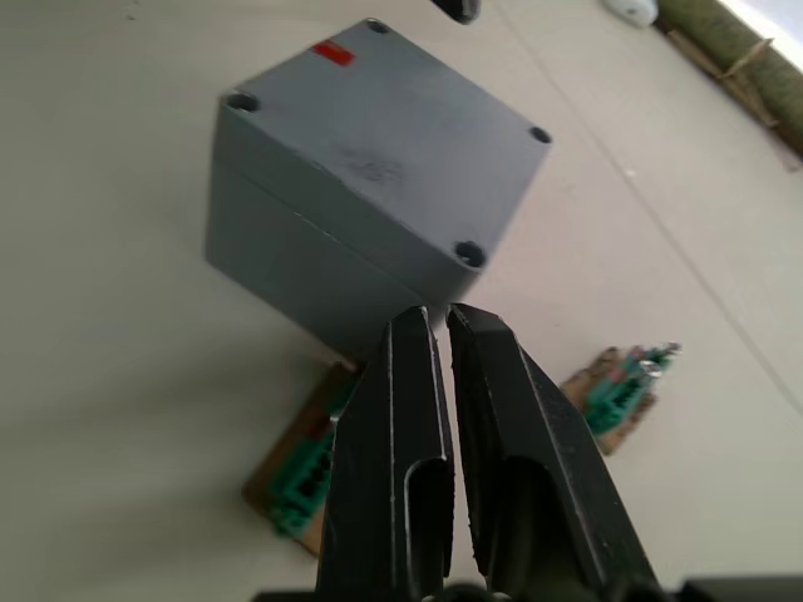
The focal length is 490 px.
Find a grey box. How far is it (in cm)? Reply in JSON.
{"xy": [372, 174], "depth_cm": 10.8}
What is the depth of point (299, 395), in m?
0.137
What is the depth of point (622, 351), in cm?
20.3
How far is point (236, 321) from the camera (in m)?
0.140
